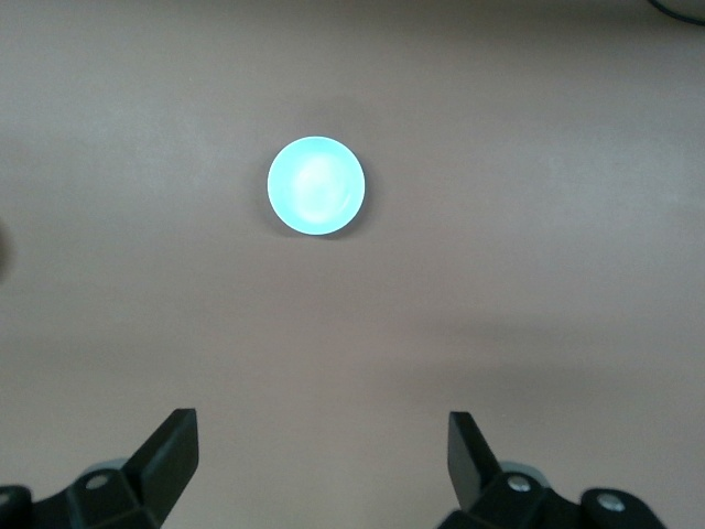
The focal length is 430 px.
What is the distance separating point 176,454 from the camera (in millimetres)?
132

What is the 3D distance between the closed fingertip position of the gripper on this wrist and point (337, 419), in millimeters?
473

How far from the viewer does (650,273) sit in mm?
600

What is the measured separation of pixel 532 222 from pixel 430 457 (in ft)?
1.209

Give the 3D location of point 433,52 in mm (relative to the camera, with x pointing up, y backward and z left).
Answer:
(282, -558, -103)

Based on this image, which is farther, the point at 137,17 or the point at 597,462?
the point at 597,462

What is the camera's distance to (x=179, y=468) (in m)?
0.135

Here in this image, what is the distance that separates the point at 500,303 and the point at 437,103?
0.287 metres

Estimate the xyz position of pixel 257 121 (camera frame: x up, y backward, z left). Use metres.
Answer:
(0.190, -0.560, 0.129)

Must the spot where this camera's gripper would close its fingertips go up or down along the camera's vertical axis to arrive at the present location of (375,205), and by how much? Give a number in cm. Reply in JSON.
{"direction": "up", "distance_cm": 14.2}

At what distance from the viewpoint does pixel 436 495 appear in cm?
62.7

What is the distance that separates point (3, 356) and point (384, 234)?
1.807 feet

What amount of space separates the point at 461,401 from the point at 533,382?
0.356 ft

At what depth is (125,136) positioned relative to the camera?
55.7cm

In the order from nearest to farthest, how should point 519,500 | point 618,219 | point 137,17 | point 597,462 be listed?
point 519,500 → point 137,17 → point 618,219 → point 597,462

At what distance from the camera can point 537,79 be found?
56.6 cm

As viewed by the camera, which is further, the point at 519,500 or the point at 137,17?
the point at 137,17

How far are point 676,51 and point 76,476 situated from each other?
1020 mm

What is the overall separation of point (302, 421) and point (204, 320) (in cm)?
19.9

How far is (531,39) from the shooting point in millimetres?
560

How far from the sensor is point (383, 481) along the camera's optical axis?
622 mm

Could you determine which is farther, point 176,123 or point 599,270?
point 599,270

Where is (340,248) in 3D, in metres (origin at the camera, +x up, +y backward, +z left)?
(0.024, -0.583, 0.020)

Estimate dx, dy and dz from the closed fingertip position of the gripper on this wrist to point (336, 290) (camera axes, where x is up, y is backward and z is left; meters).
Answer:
(0.026, -0.425, 0.015)

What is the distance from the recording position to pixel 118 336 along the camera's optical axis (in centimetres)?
58.6

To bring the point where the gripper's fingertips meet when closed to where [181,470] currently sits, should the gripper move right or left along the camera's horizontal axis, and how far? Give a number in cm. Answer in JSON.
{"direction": "left", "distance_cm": 4.5}

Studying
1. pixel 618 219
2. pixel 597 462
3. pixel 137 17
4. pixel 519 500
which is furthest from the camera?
pixel 597 462
